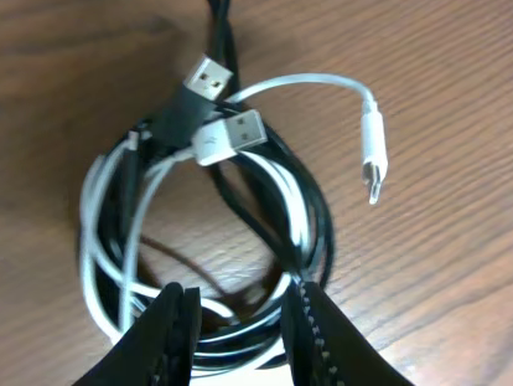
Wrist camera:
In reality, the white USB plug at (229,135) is 1.4 cm wide.
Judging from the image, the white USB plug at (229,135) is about 2.6 cm long.
